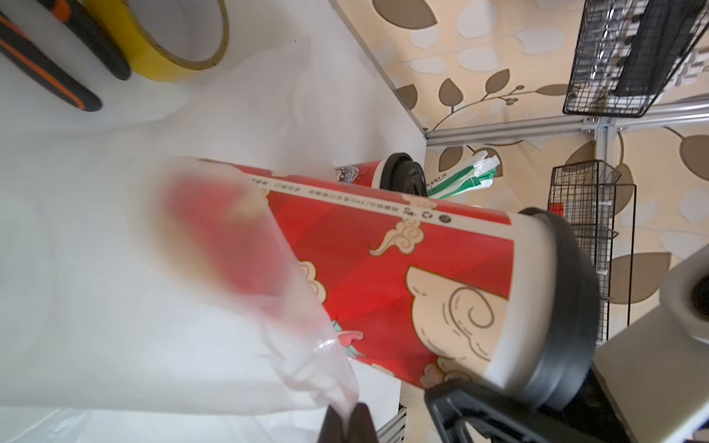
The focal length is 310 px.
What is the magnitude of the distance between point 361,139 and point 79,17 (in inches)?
16.44

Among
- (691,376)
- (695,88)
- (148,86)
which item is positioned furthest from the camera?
(695,88)

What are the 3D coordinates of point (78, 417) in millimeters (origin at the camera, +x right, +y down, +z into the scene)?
(-208, 139, 223)

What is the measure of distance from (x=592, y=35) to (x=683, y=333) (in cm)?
31.1

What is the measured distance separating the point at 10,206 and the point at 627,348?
374mm

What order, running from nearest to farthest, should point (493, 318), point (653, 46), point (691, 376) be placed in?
point (493, 318) < point (691, 376) < point (653, 46)

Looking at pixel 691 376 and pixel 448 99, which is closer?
pixel 691 376

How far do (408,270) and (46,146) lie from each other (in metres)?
0.258

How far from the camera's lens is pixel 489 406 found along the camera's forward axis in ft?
0.380

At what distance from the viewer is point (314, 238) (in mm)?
149

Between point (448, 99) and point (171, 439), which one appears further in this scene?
point (448, 99)

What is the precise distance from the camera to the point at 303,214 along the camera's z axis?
6.18 inches

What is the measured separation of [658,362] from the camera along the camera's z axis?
14.9 centimetres

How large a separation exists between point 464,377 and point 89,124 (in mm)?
295

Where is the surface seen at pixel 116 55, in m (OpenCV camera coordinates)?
(-0.175, -0.114, 0.234)

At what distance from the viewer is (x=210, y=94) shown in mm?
321

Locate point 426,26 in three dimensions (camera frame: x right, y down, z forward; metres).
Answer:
(0.123, -0.311, 0.561)

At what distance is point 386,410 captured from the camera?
72.0 centimetres

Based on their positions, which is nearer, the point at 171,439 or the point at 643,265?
the point at 171,439

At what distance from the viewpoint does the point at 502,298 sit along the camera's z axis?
11.6 centimetres

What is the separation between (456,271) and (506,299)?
0.020 meters

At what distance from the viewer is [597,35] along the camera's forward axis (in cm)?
33.6

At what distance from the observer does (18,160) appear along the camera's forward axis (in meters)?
0.202
